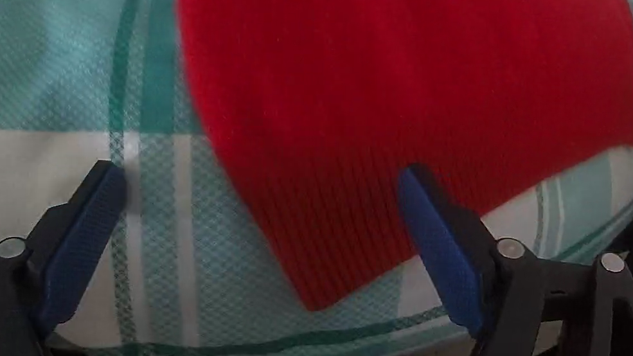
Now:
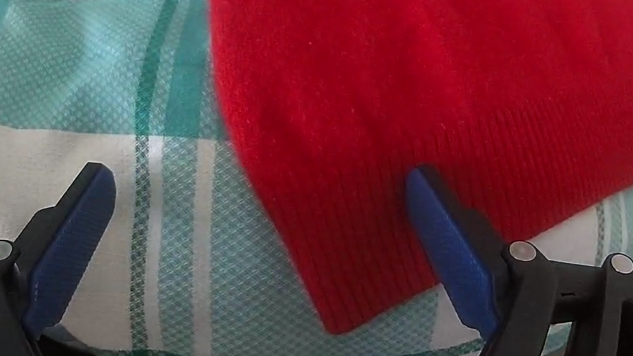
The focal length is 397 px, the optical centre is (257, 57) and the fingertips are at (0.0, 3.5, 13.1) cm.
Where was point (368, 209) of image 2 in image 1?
[336, 194]
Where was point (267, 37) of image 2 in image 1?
[236, 33]
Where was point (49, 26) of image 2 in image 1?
[9, 18]
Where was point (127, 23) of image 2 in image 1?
[91, 15]
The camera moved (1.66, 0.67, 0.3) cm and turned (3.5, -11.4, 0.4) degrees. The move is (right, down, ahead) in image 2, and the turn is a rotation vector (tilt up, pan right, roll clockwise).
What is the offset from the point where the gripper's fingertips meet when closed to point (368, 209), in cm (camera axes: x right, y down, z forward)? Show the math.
In image 1: (336, 194)
Lens distortion: large, but it has little effect on this depth
Without the rotation = (336, 194) rotated by (-3.5, 11.4, -0.4) degrees = (427, 231)
Shift in x = 427 − 368 = 59 px
Pixels from centre = 427 − 257 = 170 px
Depth = (focal length × move right − pixels from centre × move ahead) ÷ shift = (397 × 1.66 − 170 × 0.3) ÷ 59 = (659.02 − 51) ÷ 59 = 608.02 ÷ 59 = 10.3 cm
Right of the camera ≈ 3.1 cm
Down from the camera ≈ 4.3 cm
Offset = (right, down, depth) − fingertips = (3.1, 4.3, 10.3) − (0.0, 3.5, 13.1) = (3.1, 0.8, -2.8) cm
Between the fingers? maybe
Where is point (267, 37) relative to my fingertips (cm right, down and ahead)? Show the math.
In image 1: (236, 33)
Lens distortion: small
Without the rotation = (236, 33) rotated by (-3.5, 11.4, -0.4) degrees = (315, 57)
Shift in x = 315 − 267 = 48 px
Pixels from centre = 315 − 257 = 58 px
Depth = (focal length × move right − pixels from centre × move ahead) ÷ shift = (397 × 1.66 − 58 × 0.3) ÷ 48 = (659.02 − 17.4) ÷ 48 = 641.62 ÷ 48 = 13.4 cm
Right of the camera = (x − centre x) × depth ÷ focal length = (267 − 257) × 13.4 ÷ 397 = 0.3 cm
Down from the camera = (y − centre y) × depth ÷ focal length = (37 − 57) × 13.4 ÷ 397 = -0.7 cm
Offset = (right, down, depth) − fingertips = (0.3, -0.7, 13.4) − (0.0, 3.5, 13.1) = (0.3, -4.2, 0.3) cm
Between the fingers? no
